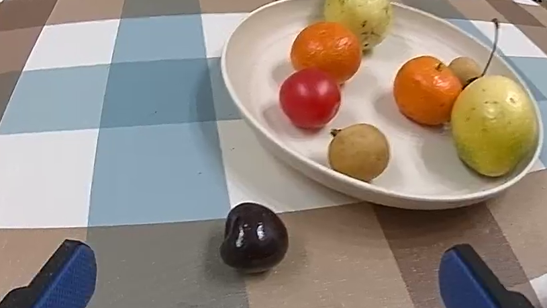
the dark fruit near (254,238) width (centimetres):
2.8
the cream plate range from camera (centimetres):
23.4
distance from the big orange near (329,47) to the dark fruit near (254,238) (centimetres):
14.4
